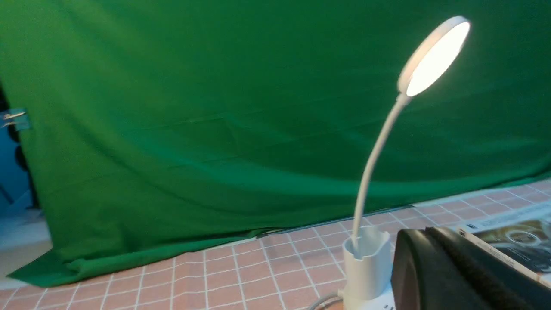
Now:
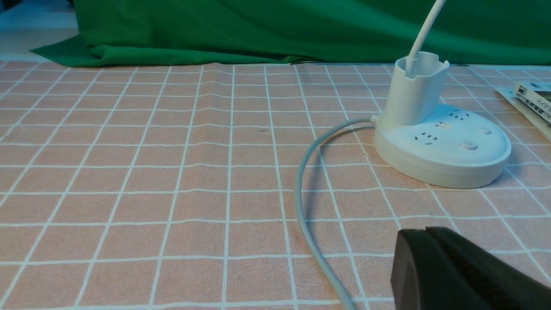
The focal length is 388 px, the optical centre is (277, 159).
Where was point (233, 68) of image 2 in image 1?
[203, 254]
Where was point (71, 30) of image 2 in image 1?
[45, 243]
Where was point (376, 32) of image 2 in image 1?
[325, 196]
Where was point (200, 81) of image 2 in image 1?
[174, 278]
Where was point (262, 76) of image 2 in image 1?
[232, 258]
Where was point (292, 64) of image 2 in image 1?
[257, 238]
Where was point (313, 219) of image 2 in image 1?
out of view
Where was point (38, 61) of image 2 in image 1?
[15, 287]
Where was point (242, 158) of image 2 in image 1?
out of view
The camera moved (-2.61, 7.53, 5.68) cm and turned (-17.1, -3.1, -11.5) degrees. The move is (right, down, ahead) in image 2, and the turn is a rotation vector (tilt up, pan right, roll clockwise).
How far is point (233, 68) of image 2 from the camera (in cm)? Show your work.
Same point in image 1: (203, 254)
Lens distortion: small
Without the rotation = (203, 254) rotated by (17.1, 3.1, 11.5) degrees = (221, 123)
Shift in y = 123 - 68 = 55 px
Pixels from centre = 123 - 159 = -36 px
Depth = (focal length * move down - pixels from centre * move ahead) / shift = (388 * 7.53 - (-36) * 5.68) / 55 = (2921.64 - (-204.48)) / 55 = 3126.12 / 55 = 56.8 cm
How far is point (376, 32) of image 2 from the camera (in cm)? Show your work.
Same point in image 1: (325, 196)
Lens distortion: small
Without the rotation = (325, 196) rotated by (17.1, 3.1, 11.5) degrees = (351, 91)
Shift in y = 91 - 32 = 59 px
Pixels from centre = 91 - 159 = -68 px
Depth = (focal length * move down - pixels from centre * move ahead) / shift = (388 * 7.53 - (-68) * 5.68) / 59 = (2921.64 - (-386.24)) / 59 = 3307.88 / 59 = 56.1 cm
